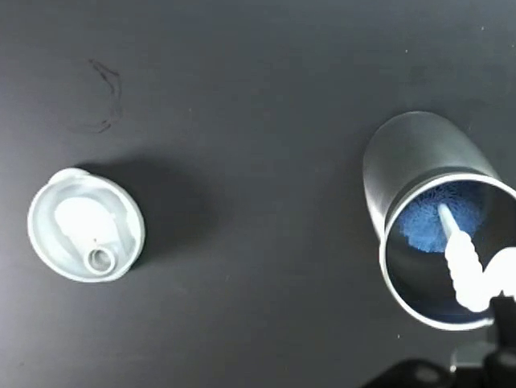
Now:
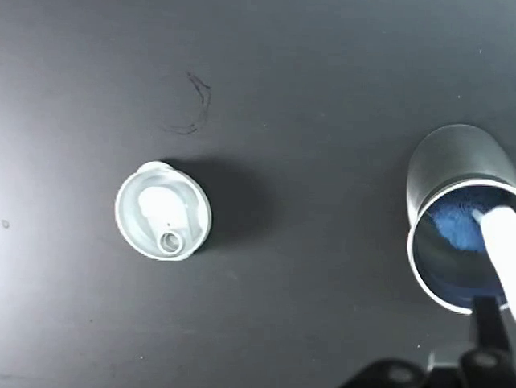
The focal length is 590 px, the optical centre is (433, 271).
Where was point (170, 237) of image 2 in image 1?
[99, 254]
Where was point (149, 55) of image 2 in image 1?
[40, 45]
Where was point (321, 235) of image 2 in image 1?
[273, 229]
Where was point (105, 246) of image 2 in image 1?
[24, 274]
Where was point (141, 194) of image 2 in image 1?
[57, 208]
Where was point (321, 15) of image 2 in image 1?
out of view
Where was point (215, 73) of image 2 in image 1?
[122, 58]
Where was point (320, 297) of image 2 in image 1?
[283, 299]
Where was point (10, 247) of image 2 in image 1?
out of view
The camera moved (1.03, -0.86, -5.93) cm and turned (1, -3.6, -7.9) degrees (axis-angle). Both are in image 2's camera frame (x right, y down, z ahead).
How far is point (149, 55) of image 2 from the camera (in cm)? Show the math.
Match in image 1: (40, 45)
Lens distortion: small
Corrected for the turn = (40, 45) rotated by (-1, 3.6, 7.9) degrees = (126, 18)
Parallax in y = 18 - 55 = -37 px
Pixels from centre = 18 - 271 = -253 px
Depth = (focal length * move down - pixels from centre * move ahead) / parallax = (590 * (-0.86) - (-253) * (-5.93)) / (-37) = (-507.4 - 1500.29) / (-37) = -2007.69 / (-37) = 54.3 cm
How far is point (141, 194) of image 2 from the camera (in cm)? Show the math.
Match in image 1: (57, 208)
Lens distortion: small
Corrected for the turn = (57, 208) rotated by (-1, 3.6, 7.9) degrees = (119, 174)
Parallax in x = 119 - 141 = -22 px
Pixels from centre = 119 - 433 = -314 px
Depth = (focal length * move right - pixels from centre * move ahead) / parallax = (590 * 1.03 - (-314) * (-5.93)) / (-22) = (607.7 - 1862.02) / (-22) = -1254.32 / (-22) = 57.0 cm
